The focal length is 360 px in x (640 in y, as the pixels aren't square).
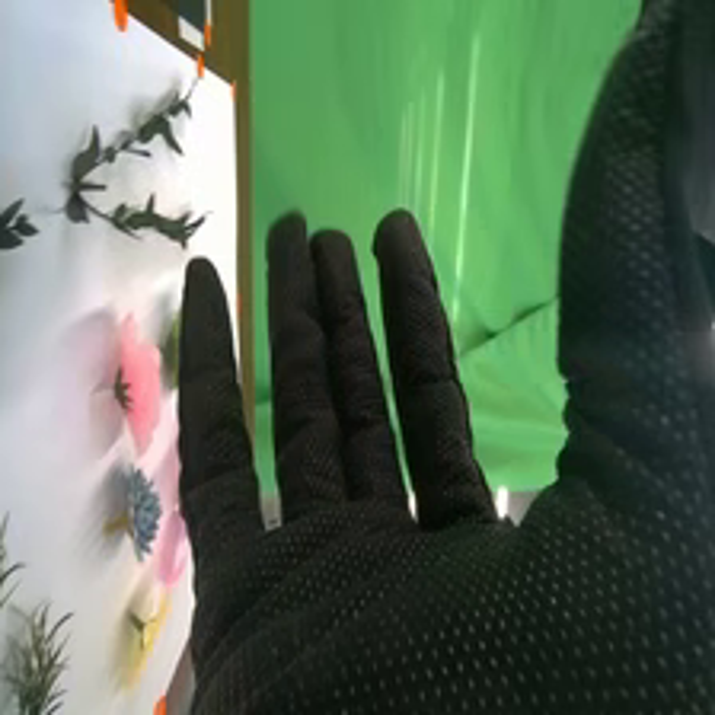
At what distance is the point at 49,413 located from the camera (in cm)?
17.9

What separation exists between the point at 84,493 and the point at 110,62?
142 mm

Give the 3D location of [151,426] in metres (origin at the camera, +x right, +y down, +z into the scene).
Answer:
(-0.138, 0.026, 0.236)

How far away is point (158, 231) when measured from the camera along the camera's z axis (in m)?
0.262

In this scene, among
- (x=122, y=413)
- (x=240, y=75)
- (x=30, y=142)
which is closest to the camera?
(x=30, y=142)

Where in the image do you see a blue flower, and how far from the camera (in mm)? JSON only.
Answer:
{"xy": [142, 515], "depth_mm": 235}

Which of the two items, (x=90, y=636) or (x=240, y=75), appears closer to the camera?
(x=90, y=636)

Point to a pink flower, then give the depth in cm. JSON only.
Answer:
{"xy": [138, 384], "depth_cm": 22.8}

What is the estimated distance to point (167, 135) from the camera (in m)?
0.271

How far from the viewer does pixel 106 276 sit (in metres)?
0.215

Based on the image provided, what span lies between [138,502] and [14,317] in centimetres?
10.1

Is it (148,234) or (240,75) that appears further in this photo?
(240,75)

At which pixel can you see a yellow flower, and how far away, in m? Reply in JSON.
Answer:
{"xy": [148, 620], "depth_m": 0.266}

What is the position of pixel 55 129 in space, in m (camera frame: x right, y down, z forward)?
(-0.152, -0.063, 0.178)

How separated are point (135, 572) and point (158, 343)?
0.093 meters

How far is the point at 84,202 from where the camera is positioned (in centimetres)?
19.7

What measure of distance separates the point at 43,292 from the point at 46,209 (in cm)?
2.3

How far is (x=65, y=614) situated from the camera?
192 millimetres

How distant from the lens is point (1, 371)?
0.157m

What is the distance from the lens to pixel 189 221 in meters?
0.308
